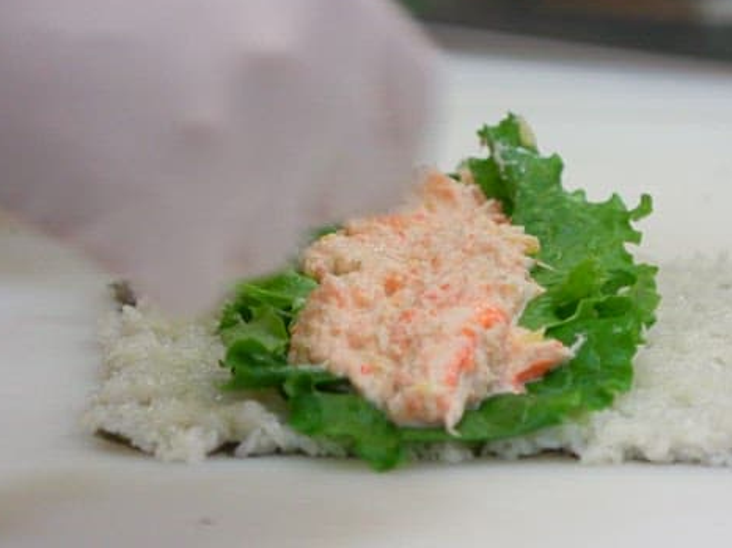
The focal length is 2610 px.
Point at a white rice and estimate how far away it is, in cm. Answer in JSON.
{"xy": [655, 421], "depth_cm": 60.5}
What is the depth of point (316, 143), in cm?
52.4
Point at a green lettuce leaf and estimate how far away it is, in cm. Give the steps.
Pixel: (566, 313)
Edge pixels: (233, 388), (651, 266)
Size in pixels = √((651 − 233)² + (388 − 266)²) = 435 px
True size ≈ 10.4 cm
Depth = focal length × true size ÷ size in pixels = 2610 × 10.4 ÷ 435 = 62.4 cm
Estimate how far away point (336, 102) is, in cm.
52.3
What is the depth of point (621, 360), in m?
0.609
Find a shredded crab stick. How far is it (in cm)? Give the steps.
Pixel: (424, 305)
Edge pixels: (296, 324), (541, 289)
Size in pixels = √((541 − 296)² + (324 − 289)²) = 247 px
True size ≈ 5.8 cm
Depth = focal length × true size ÷ size in pixels = 2610 × 5.8 ÷ 247 = 61.3 cm
